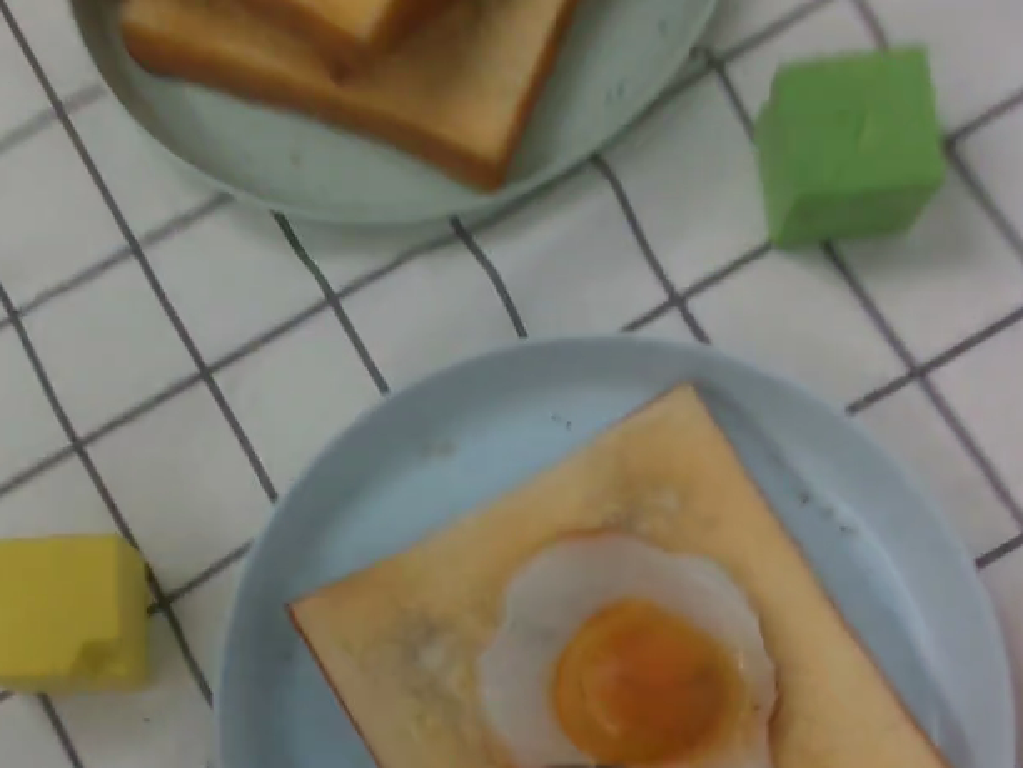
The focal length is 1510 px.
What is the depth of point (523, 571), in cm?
37.6
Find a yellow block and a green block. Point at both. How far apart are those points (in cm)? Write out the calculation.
Yellow block: at (65, 593), depth ≈ 37.8 cm
Green block: at (851, 142), depth ≈ 37.5 cm
Gap across the image ≈ 22.4 cm
Depth gap = 37.8 − 37.5 = 0.3 cm
Straight-line distance = √(gap across the image² + depth gap²) = √(22.4² + 0.3²) = 22.4 cm
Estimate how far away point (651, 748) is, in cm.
35.5
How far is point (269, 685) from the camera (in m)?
0.394
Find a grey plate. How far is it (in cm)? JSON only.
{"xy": [272, 156], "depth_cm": 43.4}
